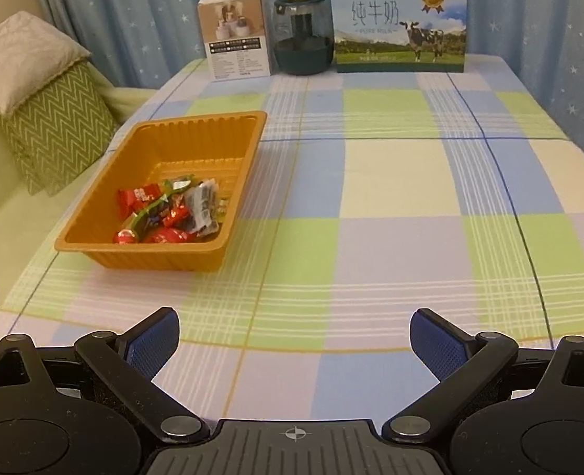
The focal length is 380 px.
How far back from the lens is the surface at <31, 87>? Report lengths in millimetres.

~1028mm

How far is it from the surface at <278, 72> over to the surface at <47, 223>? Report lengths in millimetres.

~851mm

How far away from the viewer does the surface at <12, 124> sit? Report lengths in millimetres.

~1031mm

